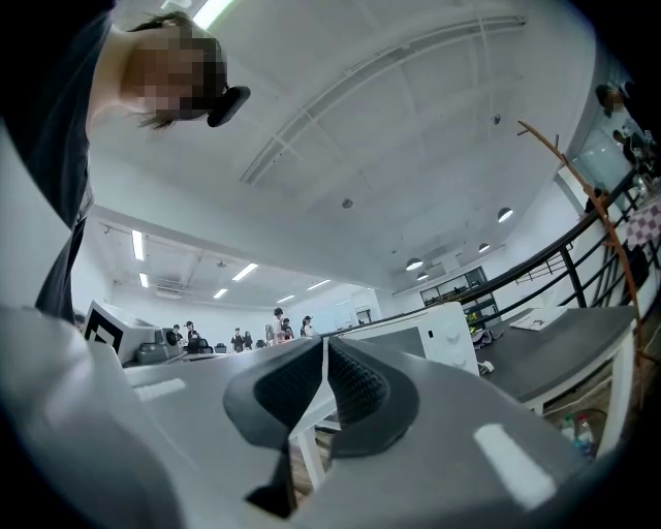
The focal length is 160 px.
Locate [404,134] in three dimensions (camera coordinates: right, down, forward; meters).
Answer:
(1.356, -2.229, 2.102)

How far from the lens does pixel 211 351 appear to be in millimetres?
2013

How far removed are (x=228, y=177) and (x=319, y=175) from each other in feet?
5.112

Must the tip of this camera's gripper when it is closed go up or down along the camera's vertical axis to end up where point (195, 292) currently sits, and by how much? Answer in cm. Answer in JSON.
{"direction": "down", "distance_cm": 107.0}

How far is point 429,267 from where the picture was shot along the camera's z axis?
19.469ft

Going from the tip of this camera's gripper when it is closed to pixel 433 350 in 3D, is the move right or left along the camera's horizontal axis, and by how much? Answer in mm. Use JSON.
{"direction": "right", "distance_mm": 331}

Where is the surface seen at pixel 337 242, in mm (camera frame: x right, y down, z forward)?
(260, -496, 3775)

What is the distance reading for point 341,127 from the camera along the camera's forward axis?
1.955m

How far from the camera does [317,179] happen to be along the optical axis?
8.892 feet

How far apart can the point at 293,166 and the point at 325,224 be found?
1.523m

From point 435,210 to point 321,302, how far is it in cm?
505.8

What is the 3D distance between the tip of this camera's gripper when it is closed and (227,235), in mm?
2205

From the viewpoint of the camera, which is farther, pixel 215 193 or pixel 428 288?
pixel 428 288

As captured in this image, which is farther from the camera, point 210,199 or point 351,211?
point 351,211

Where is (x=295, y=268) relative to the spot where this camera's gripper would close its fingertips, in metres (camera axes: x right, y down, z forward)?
(-0.541, 0.046, 2.647)

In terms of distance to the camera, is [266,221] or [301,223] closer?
[266,221]

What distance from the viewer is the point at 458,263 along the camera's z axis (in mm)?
5126

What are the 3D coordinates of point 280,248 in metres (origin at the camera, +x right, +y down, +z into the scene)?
(-0.751, -0.230, 2.478)

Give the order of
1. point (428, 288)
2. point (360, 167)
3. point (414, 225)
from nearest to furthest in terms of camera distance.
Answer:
1. point (360, 167)
2. point (414, 225)
3. point (428, 288)

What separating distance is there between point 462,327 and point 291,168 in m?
2.915

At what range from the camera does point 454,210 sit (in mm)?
3820

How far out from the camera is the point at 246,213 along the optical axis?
2146mm

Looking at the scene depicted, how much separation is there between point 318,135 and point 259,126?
88.9 cm

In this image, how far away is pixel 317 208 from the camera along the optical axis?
330.8 cm

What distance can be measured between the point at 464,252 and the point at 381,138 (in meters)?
5.716

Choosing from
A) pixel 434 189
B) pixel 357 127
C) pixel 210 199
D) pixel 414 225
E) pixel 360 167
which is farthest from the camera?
pixel 414 225

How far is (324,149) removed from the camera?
223.2 centimetres
